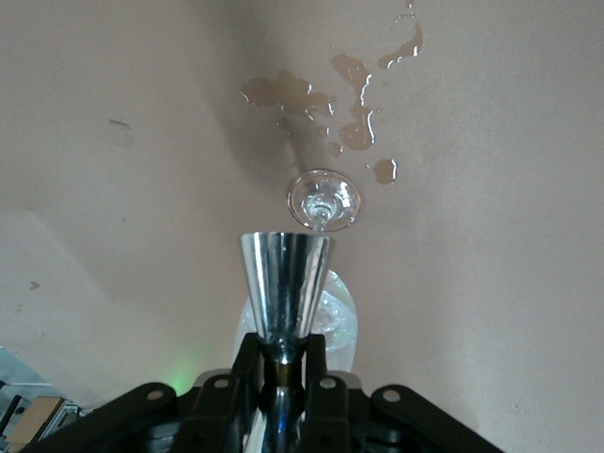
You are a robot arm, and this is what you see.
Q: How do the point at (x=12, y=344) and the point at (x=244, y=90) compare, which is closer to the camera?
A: the point at (x=244, y=90)
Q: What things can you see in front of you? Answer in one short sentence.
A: I can see a silver jigger in my black gripper, a clear stemmed glass and some spilled liquid on a pale surface.
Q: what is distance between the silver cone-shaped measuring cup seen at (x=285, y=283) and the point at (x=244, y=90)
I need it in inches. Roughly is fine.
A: approx. 8 in
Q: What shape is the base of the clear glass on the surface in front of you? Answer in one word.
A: Round
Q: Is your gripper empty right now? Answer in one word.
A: No
